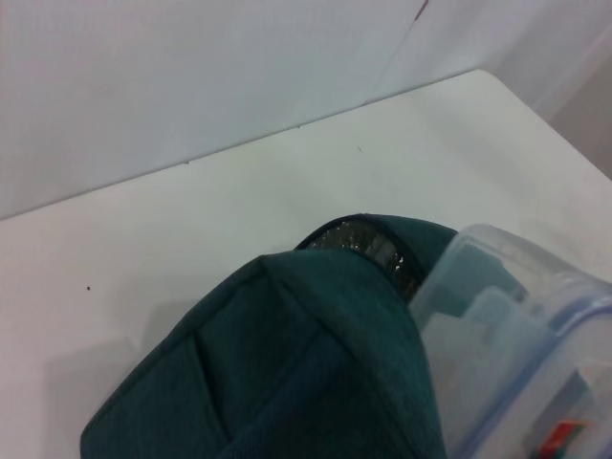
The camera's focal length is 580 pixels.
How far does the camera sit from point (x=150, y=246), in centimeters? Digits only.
40.7
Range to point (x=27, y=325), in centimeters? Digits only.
34.0
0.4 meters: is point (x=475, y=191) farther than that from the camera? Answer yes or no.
yes
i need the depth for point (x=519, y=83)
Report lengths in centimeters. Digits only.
104.0
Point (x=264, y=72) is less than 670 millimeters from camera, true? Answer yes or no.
yes
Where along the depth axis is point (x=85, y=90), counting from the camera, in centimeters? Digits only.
32.9
